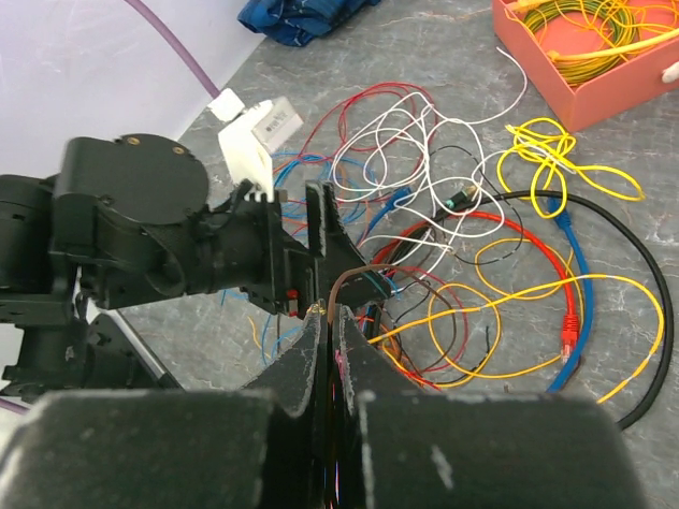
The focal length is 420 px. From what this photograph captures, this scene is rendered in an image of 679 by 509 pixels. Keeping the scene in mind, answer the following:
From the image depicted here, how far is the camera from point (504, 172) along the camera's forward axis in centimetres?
44.8

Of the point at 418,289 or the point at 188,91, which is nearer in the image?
the point at 418,289

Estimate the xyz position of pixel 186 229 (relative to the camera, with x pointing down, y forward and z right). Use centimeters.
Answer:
(-1.3, 22.1, -8.1)

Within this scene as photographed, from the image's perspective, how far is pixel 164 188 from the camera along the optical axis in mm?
211

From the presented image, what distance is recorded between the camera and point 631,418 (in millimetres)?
325

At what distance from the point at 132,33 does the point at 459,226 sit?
1.834ft

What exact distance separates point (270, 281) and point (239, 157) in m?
0.093

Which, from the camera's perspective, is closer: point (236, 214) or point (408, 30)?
point (236, 214)

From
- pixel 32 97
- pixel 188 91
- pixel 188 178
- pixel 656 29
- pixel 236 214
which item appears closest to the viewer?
pixel 188 178

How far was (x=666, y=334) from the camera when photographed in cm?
33.9

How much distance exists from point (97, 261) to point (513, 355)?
1.101 ft

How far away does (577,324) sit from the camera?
14.14 inches

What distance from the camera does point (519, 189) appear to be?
0.434 metres

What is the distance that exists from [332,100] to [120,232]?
43.8 centimetres

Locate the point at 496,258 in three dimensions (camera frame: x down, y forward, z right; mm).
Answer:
(4, 414, 155)

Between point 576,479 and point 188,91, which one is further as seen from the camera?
point 188,91

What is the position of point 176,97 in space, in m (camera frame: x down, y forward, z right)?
(-0.269, 0.714, -0.278)

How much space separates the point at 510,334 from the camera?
38.3cm

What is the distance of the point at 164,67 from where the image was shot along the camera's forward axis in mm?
676

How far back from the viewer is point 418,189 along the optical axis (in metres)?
0.475

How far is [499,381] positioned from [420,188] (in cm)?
22.0

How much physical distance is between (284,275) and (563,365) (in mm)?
252

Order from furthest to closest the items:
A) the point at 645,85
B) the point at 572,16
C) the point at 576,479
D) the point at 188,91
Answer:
the point at 188,91, the point at 572,16, the point at 645,85, the point at 576,479
